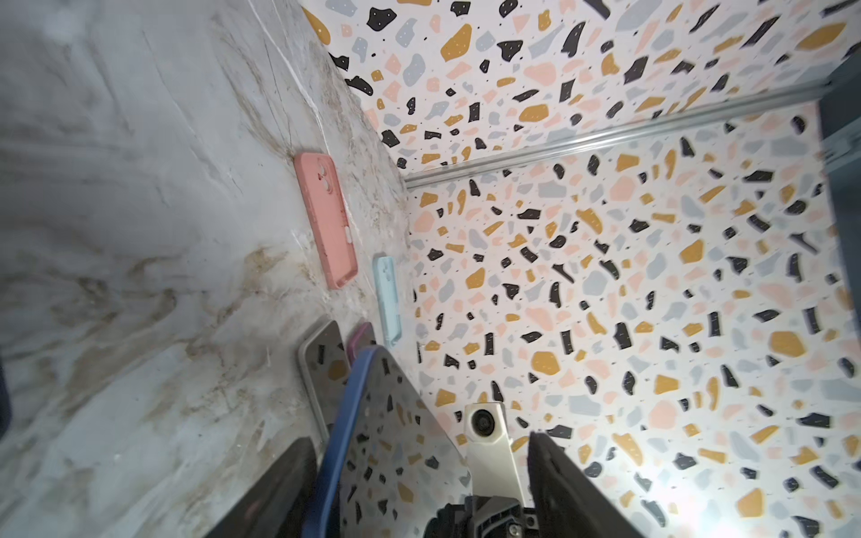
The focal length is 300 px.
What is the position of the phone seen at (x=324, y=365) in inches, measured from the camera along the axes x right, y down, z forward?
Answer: (-4.1, 3.2, 12.5)
